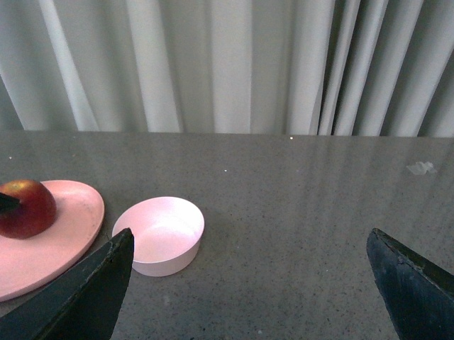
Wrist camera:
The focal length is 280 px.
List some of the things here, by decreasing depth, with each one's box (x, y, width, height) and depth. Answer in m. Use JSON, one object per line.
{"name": "pink bowl", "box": [112, 197, 92, 80], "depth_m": 0.428}
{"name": "red apple", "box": [0, 179, 57, 60], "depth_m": 0.401}
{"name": "pink plate", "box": [0, 180, 104, 122], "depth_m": 0.377}

